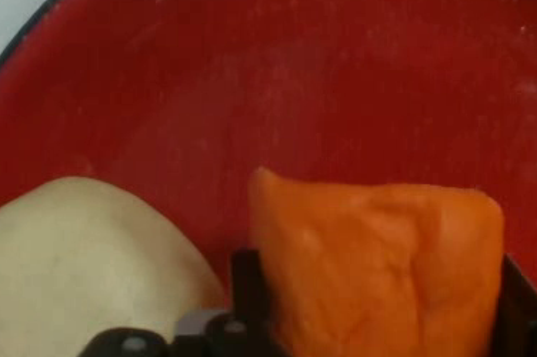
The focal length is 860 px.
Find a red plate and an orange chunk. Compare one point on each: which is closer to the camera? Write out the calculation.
Red plate: pixel (410, 26), depth ≈ 25.8 cm
Orange chunk: pixel (382, 274), depth ≈ 15.5 cm
Depths: 15.5 < 25.8
Closer: orange chunk
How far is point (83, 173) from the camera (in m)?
0.259
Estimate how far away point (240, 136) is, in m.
0.264
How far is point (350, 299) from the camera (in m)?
0.155
